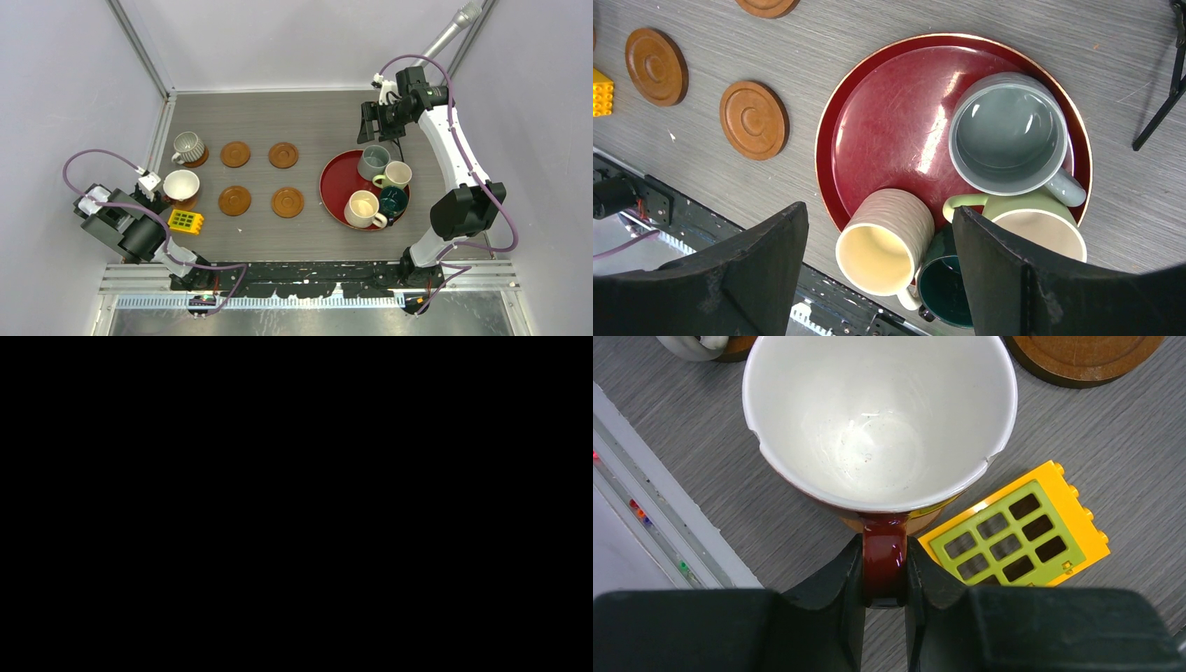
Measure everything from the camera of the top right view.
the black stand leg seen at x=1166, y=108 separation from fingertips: 0.258 m.
